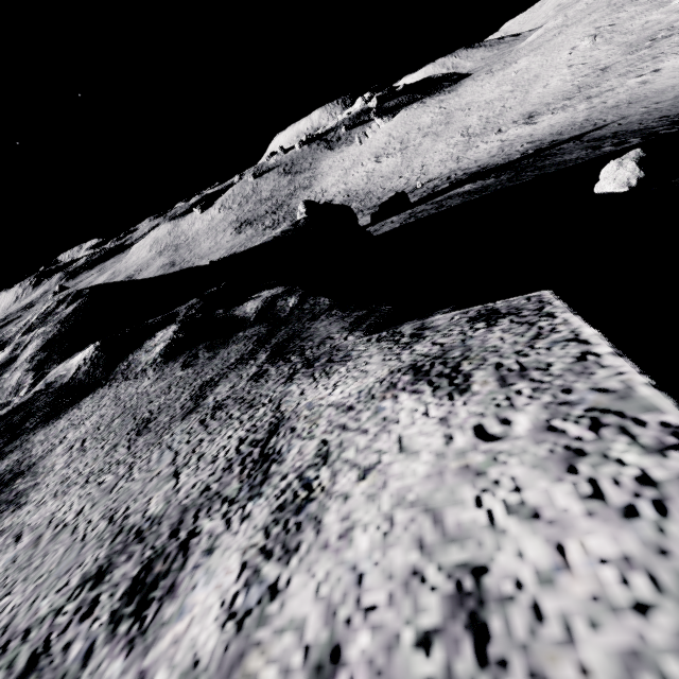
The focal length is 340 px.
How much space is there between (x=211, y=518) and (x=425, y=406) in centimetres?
78

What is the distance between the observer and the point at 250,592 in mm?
773

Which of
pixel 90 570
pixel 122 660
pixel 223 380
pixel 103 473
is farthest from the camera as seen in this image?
pixel 223 380

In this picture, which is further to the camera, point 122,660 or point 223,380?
point 223,380

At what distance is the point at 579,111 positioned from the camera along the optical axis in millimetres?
25031

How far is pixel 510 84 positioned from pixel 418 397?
2417 inches

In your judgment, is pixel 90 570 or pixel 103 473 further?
pixel 103 473

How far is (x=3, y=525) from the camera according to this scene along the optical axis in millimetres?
1771

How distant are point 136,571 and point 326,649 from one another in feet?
2.48

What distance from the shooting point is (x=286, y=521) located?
36.1 inches

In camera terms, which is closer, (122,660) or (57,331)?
(122,660)

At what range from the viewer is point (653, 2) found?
35.9 metres

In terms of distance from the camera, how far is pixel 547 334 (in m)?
1.14

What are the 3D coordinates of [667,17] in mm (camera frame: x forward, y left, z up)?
(31344, -30315, 29728)

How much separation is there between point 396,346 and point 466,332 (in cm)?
34

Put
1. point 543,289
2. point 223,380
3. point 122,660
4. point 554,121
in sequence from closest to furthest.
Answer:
point 122,660 < point 223,380 < point 543,289 < point 554,121

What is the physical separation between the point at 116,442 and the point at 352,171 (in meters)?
72.0

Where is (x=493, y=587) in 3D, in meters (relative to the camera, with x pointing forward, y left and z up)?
(0.56, -0.25, -0.41)

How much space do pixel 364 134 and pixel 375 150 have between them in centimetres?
1560

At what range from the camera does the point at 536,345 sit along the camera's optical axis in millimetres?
1104

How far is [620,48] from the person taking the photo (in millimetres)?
33062

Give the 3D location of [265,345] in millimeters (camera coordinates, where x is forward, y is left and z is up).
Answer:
(2688, 584, -46)

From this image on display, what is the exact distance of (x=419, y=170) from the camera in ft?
139
